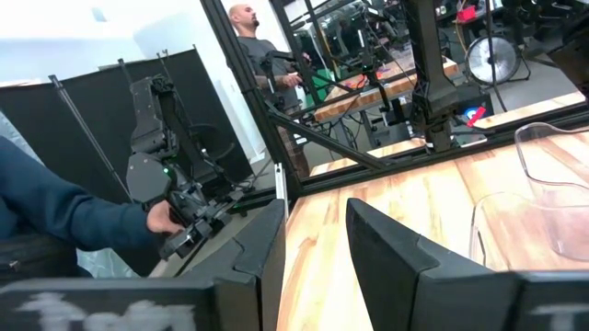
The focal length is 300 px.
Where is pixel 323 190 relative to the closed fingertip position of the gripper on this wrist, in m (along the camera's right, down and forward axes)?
(0.066, 0.051, 0.642)

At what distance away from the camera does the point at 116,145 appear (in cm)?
255.9

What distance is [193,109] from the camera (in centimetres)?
328.8

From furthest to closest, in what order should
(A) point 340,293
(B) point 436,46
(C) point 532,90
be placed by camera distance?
(C) point 532,90
(B) point 436,46
(A) point 340,293

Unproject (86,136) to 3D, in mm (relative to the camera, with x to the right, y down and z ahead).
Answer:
(-1644, -213, 2361)

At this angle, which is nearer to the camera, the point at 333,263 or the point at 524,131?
the point at 333,263

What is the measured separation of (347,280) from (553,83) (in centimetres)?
333.7

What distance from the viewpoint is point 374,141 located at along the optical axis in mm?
2923

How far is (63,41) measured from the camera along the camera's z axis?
9.557ft

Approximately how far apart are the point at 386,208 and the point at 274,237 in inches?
21.08

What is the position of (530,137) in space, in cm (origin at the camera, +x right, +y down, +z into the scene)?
(46.6, -5.0, 57.8)

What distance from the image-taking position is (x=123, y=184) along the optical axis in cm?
251.7

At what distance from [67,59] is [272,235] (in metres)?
3.726

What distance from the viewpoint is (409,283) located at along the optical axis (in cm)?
6.4

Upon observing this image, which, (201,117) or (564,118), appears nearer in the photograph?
(564,118)

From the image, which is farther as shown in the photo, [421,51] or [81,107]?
[81,107]

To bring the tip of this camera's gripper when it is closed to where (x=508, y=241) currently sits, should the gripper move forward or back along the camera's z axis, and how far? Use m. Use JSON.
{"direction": "forward", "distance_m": 0.278}

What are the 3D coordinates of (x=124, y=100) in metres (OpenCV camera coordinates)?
(-1.539, -0.573, 2.712)

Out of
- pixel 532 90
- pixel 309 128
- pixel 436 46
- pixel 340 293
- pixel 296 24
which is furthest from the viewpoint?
pixel 296 24

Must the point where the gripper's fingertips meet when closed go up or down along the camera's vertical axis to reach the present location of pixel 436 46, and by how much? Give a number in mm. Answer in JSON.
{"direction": "up", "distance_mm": 238}

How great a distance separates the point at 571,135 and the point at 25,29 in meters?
3.830

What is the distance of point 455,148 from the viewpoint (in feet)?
2.067

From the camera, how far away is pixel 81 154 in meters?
2.261

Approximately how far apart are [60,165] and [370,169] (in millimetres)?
2278

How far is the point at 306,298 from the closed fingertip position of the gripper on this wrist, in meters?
0.382

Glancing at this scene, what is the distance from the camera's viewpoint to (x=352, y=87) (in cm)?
188.2

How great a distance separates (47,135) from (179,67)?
1.544m
